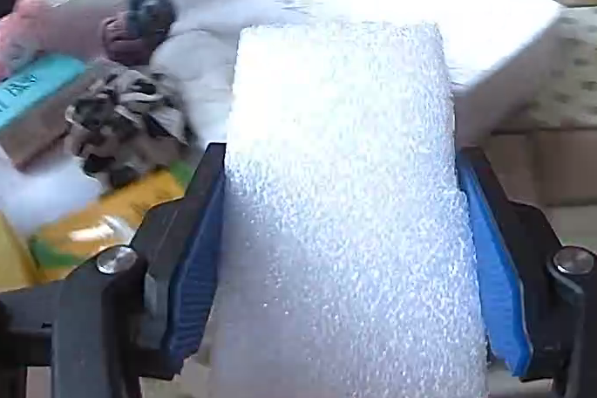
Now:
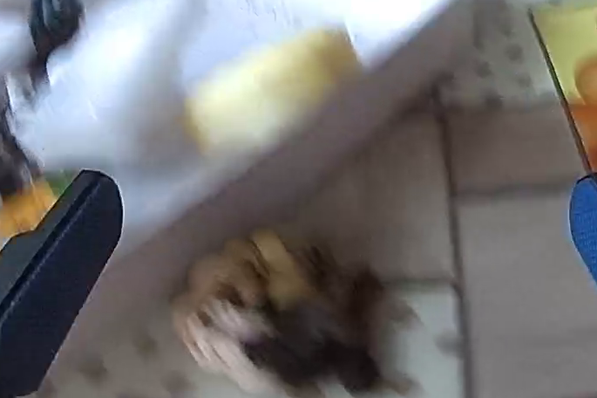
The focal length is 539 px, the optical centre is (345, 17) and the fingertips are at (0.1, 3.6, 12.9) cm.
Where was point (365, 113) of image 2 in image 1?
[459, 131]
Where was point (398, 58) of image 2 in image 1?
[490, 82]
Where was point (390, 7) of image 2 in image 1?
[484, 36]
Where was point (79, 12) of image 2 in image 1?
[173, 18]
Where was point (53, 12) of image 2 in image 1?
[150, 16]
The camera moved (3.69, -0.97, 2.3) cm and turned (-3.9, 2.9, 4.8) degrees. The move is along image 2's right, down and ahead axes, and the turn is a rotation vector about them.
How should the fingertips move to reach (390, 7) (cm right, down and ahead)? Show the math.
Match in image 1: (484, 36)
Lens distortion: small
Without the rotation = (484, 36) rotated by (3.9, -2.9, -4.8) degrees = (455, -11)
Shift in x = 455 - 390 = 65 px
Pixels from centre = 455 - 345 = 110 px
Depth = (focal length * move right - pixels from centre * move ahead) / shift = (539 * 3.69 - 110 * 2.3) / 65 = (1988.91 - 253) / 65 = 1735.91 / 65 = 26.7 cm
Right of the camera = (x - centre x) * depth / focal length = (390 - 345) * 26.7 / 539 = 2.2 cm
Down from the camera = (y - centre y) * depth / focal length = (7 - 17) * 26.7 / 539 = -0.5 cm
From the fingertips = (right, down, depth) - fingertips = (2.2, -0.5, 26.7) - (0.1, 3.6, 12.9) = (2.1, -4.1, 13.8) cm
Between the fingers? no
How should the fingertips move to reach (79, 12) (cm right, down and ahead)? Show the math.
Match in image 1: (173, 18)
Lens distortion: too large to triangulate
Depth: about 30.7 cm
Right of the camera: about -16.6 cm
Down from the camera: about -0.3 cm
From the fingertips = (right, down, depth) - fingertips = (-16.6, -0.3, 30.7) - (0.1, 3.6, 12.9) = (-16.7, -3.9, 17.8) cm
Between the fingers? no
